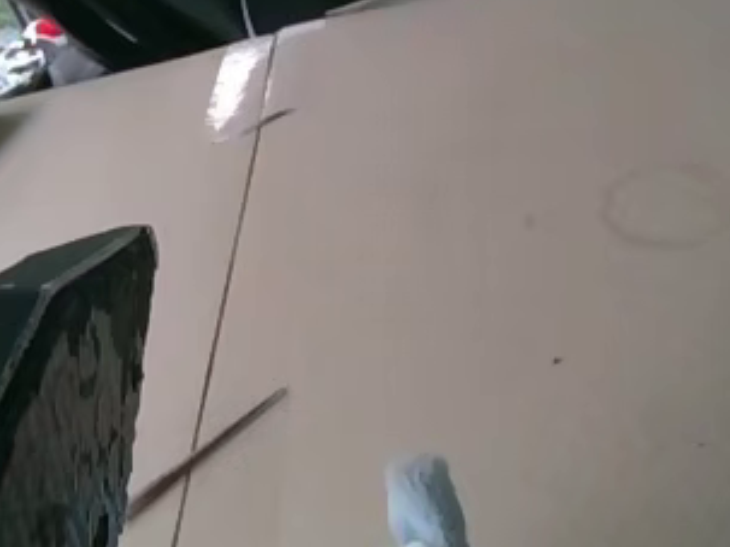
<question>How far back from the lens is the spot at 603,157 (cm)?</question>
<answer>34.3 centimetres</answer>
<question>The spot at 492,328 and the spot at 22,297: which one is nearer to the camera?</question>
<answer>the spot at 22,297</answer>
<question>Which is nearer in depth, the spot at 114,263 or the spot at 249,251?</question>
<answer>the spot at 114,263</answer>
